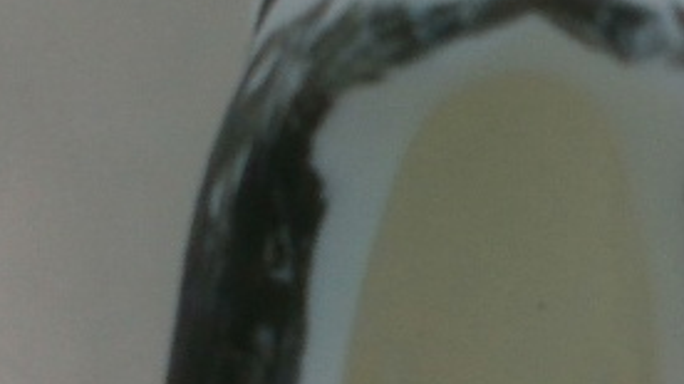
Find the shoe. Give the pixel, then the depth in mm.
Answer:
(499, 258), 93 mm

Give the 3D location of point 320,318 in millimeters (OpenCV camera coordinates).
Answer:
(-1, 8, 76)

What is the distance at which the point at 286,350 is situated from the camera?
0.245 ft

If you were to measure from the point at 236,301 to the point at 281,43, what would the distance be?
1.8cm

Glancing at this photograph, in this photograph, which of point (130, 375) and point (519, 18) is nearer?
point (519, 18)

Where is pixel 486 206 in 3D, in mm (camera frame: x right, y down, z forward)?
(12, 1, 92)

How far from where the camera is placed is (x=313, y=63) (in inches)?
2.93

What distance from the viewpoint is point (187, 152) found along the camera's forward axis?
0.14m

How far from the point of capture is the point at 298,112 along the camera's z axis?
74 millimetres

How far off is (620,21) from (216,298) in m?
0.03

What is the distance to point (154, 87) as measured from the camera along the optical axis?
138mm

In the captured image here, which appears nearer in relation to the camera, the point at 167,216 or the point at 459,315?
the point at 459,315

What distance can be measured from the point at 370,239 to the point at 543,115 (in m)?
0.02

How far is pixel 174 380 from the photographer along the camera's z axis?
0.327 ft

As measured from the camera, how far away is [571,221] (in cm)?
9.1

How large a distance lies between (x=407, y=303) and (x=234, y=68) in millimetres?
51

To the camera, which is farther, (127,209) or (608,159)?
(127,209)

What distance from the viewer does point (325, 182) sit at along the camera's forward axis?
0.246ft
